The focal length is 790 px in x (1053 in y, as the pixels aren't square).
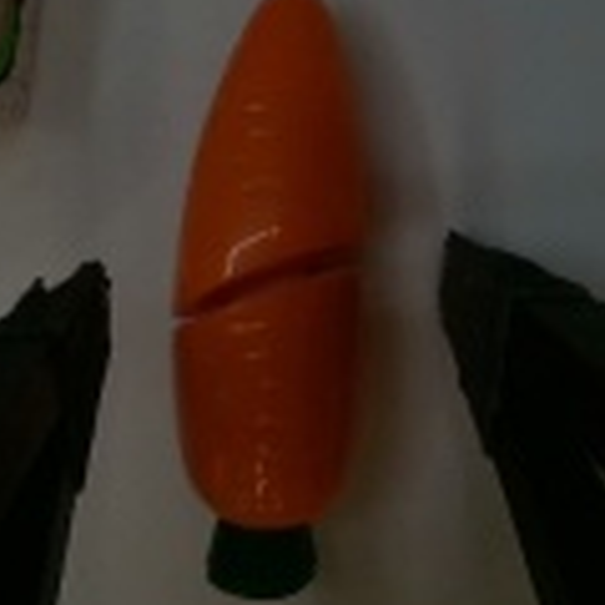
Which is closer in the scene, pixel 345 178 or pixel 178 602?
pixel 345 178

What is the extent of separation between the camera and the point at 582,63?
13.7 centimetres

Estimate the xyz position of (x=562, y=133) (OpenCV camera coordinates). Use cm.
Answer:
(4.5, -2.2, 14.0)

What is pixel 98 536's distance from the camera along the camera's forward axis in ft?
0.61

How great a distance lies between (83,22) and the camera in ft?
0.56

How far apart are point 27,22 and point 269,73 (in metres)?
0.07

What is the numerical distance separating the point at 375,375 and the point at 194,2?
6.8 cm

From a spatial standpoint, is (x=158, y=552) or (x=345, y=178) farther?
(x=158, y=552)

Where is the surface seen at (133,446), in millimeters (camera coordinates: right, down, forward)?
(-38, 24, 180)

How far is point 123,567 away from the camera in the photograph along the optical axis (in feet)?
0.61

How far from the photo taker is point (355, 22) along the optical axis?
0.15 m

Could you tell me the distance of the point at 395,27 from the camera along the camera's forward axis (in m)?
0.15

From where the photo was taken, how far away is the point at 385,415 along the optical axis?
0.16 m

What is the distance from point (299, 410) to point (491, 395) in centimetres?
3.1

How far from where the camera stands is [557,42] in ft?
0.45

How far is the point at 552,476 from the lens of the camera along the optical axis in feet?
0.40

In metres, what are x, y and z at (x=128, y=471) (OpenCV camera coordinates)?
(-0.040, 0.029, 0.181)

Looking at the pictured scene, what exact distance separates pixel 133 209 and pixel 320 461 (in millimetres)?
63

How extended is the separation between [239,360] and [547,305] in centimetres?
4.8

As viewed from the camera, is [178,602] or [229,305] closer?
[229,305]
